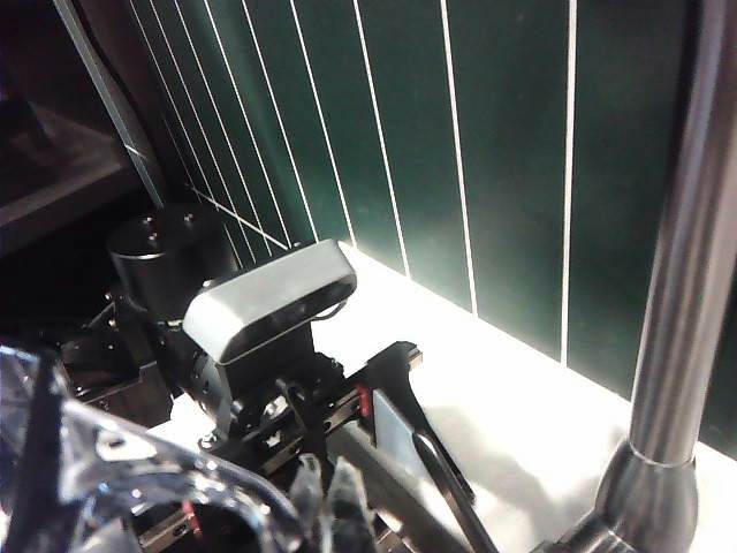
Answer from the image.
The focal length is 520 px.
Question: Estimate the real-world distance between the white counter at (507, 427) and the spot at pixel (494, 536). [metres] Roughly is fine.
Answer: approx. 0.08 m

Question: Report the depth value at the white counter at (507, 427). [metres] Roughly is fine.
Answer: approx. 0.39 m

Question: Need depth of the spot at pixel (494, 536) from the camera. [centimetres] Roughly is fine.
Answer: approx. 33 cm

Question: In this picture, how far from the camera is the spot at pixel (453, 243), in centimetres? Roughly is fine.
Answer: approx. 38 cm

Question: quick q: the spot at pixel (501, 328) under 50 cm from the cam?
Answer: yes

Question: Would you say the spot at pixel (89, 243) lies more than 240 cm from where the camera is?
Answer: no

